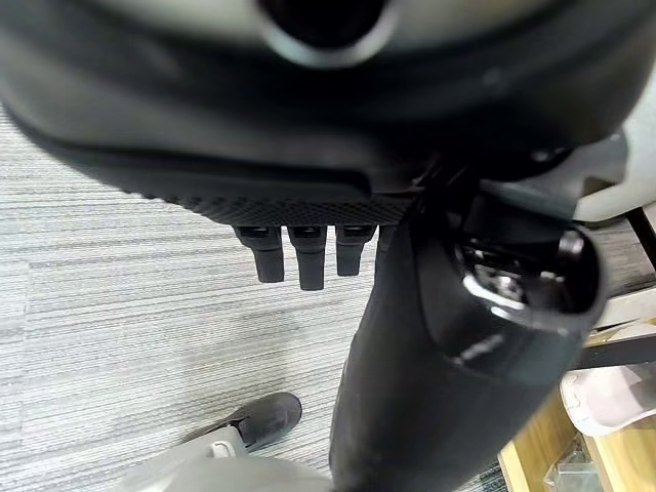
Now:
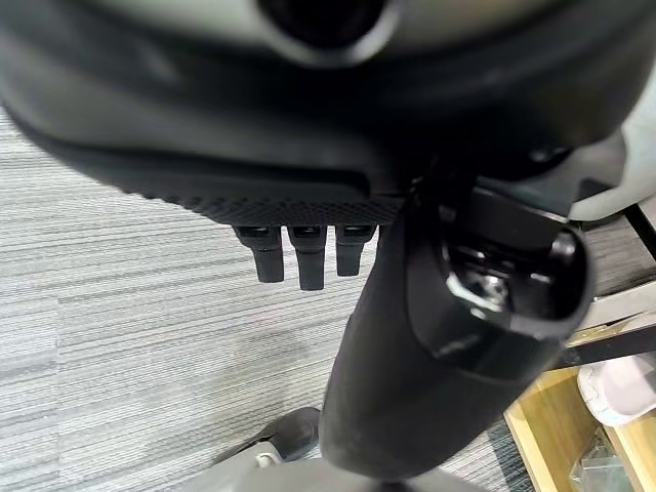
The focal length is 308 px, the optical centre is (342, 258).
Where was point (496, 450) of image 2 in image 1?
hidden
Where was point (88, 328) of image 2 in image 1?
[59, 296]
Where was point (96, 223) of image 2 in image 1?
[74, 187]
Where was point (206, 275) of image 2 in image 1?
[187, 249]
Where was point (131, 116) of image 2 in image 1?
on the gripper
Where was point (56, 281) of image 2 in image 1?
[28, 244]
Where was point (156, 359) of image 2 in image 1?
[128, 332]
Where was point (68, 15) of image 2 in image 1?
on the gripper
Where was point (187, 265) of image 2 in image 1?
[167, 238]
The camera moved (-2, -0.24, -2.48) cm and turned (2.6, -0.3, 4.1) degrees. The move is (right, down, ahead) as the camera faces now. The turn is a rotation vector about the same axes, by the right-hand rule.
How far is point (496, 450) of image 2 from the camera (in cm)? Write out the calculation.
Same point in image 1: hidden, so can't triangulate
Estimated depth ≈ 63.2 cm
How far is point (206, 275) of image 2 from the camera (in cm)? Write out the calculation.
Same point in image 1: (187, 249)
Lens distortion: small
Corrected for the turn = (187, 249) rotated by (-2.6, 0.3, -4.1) degrees = (189, 274)
Shift in x = 189 − 206 = -17 px
Pixels from centre = 189 − 342 = -153 px
Depth = (focal length × move right − pixels from centre × move ahead) / shift = (308 × (-2) − (-153) × (-2.48)) / (-17) = (-616 − 379.44) / (-17) = -995.44 / (-17) = 58.6 cm
